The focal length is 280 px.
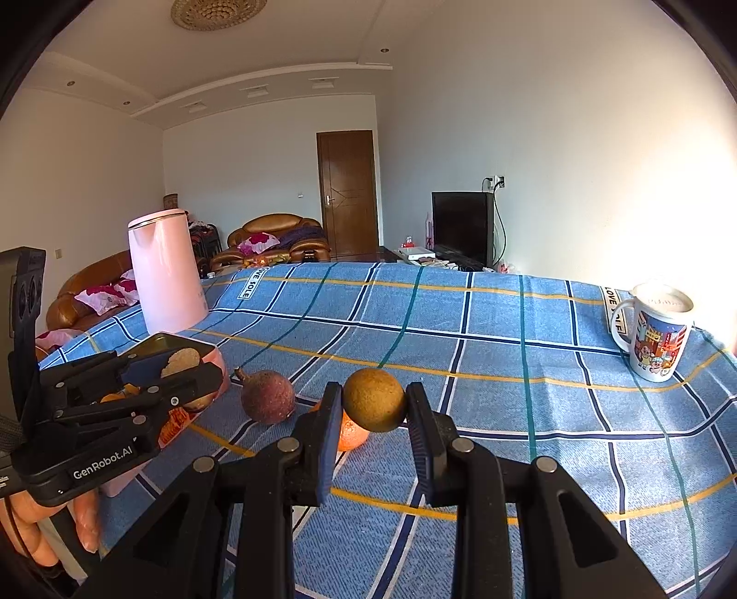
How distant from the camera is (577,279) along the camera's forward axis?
1043 mm

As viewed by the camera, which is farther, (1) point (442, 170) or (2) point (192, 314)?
(1) point (442, 170)

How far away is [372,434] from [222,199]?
4544 millimetres

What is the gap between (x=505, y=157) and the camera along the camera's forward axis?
1334 mm

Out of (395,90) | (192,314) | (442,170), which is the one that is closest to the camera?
(192,314)

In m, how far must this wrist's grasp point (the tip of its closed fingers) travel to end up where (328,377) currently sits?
0.17

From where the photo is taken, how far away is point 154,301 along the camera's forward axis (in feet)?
1.28

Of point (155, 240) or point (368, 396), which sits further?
point (155, 240)

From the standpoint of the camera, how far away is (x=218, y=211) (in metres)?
3.69

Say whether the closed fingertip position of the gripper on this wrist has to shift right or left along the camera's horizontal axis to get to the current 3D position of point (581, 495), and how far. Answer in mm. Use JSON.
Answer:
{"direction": "right", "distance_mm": 52}

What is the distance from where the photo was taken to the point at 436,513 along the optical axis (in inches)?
5.61

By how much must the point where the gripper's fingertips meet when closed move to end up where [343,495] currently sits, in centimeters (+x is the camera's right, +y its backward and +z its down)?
(-2.0, -3.3, 8.2)

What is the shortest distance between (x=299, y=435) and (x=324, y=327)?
0.32 meters

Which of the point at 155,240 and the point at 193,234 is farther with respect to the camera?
the point at 193,234

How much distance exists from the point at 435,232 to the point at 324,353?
6.594 feet

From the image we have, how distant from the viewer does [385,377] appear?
113mm

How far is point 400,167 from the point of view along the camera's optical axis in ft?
10.35

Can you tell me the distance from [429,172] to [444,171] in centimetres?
33.2

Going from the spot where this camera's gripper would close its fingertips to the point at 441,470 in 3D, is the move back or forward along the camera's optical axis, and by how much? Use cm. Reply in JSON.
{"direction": "back", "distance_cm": 6.2}

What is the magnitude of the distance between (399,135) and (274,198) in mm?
2065

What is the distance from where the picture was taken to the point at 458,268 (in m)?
1.79

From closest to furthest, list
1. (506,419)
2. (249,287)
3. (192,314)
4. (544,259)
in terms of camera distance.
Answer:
(506,419), (192,314), (249,287), (544,259)

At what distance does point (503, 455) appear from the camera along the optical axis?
17.6cm

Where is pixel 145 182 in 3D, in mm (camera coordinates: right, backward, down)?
(-3284, -2757, -1957)

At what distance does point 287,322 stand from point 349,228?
4210 millimetres

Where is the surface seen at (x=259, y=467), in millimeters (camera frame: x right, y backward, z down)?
(-30, -63, 40)

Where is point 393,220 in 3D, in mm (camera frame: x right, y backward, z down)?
(302, -3852, -1378)
